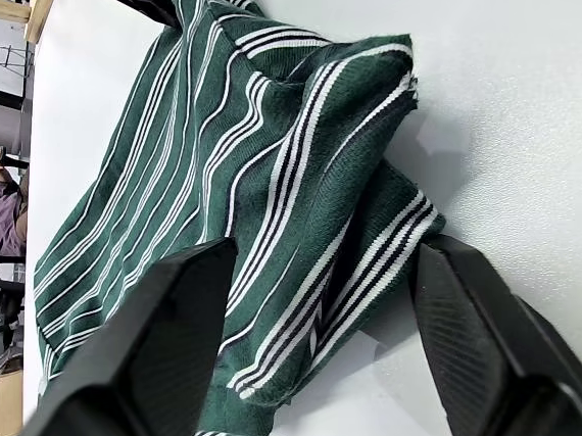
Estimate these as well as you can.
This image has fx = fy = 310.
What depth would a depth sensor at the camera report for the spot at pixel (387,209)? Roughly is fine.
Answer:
approximately 9 cm
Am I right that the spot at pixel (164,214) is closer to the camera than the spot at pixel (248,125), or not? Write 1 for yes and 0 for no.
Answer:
0
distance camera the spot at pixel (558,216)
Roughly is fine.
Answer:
approximately 7 cm
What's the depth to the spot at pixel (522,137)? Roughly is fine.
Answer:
approximately 8 cm
